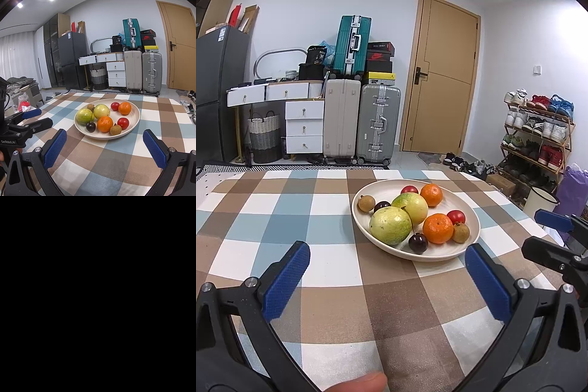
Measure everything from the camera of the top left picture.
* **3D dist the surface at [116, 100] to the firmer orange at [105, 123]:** 0.15 meters
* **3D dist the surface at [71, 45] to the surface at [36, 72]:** 2.06 meters
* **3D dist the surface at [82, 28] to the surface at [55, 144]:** 2.66 meters
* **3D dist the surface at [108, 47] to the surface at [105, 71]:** 0.61 meters
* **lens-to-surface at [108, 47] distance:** 1.88 meters
